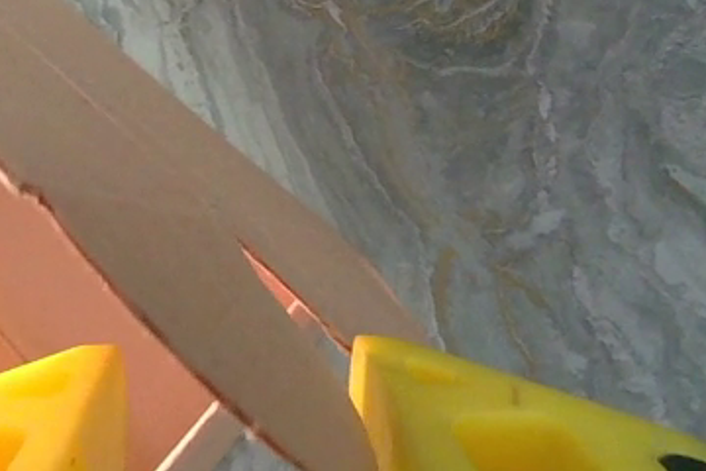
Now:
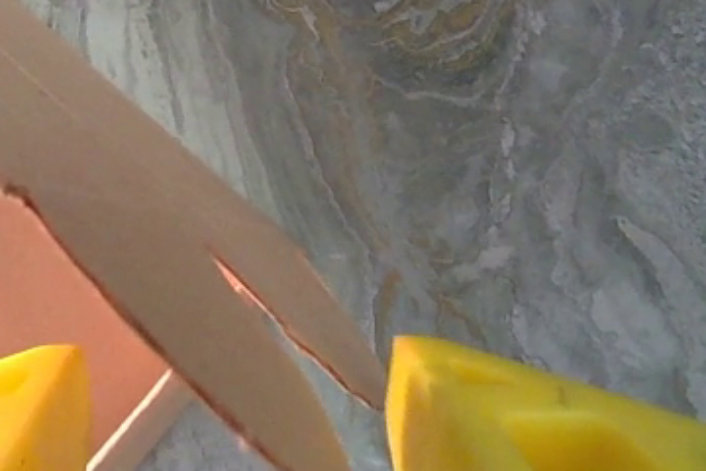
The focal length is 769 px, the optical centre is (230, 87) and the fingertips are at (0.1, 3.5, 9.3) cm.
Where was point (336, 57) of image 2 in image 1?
[365, 46]
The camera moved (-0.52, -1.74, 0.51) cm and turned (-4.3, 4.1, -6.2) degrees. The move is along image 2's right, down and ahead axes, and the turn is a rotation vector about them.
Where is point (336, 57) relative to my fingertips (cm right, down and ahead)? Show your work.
Same point in image 1: (365, 46)
Lens distortion: small
Without the rotation = (365, 46) rotated by (4.3, -4.1, 6.2) degrees = (316, 0)
Disparity in y = 0 - 57 = -57 px
Pixels from centre = 0 - 87 = -87 px
Depth = (focal length * move down - pixels from centre * move ahead) / disparity = (769 * (-1.74) - (-87) * 0.51) / (-57) = (-1338.06 - (-44.37)) / (-57) = -1293.69 / (-57) = 22.7 cm
Right of the camera = (x - centre x) * depth / focal length = (336 - 230) * 22.7 / 769 = 3.1 cm
Down from the camera = (y - centre y) * depth / focal length = (57 - 87) * 22.7 / 769 = -0.9 cm
Offset = (right, down, depth) - fingertips = (3.1, -0.9, 22.7) - (0.1, 3.5, 9.3) = (3.0, -4.4, 13.4) cm
Between the fingers? no
